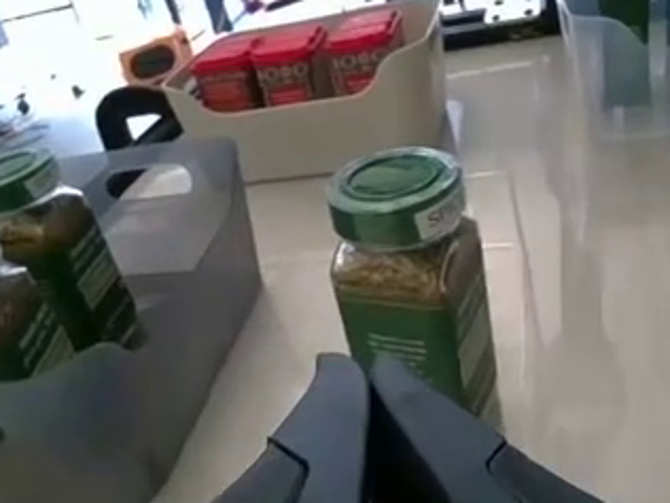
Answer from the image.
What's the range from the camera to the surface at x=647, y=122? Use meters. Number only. 0.526
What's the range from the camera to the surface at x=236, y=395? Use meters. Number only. 0.357
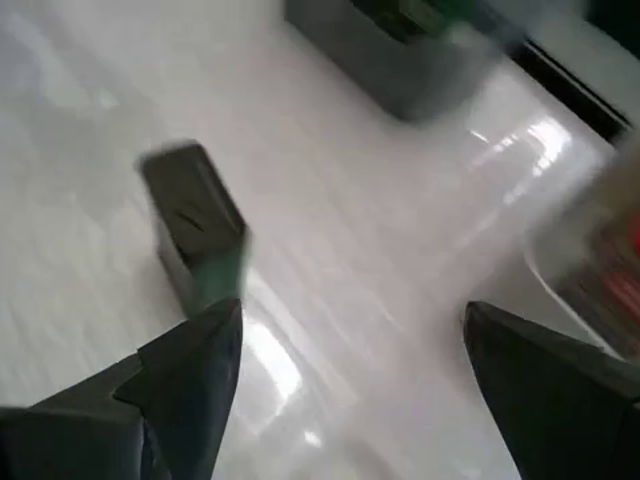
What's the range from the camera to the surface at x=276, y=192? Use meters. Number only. 0.290
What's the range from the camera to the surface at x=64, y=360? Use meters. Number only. 0.212
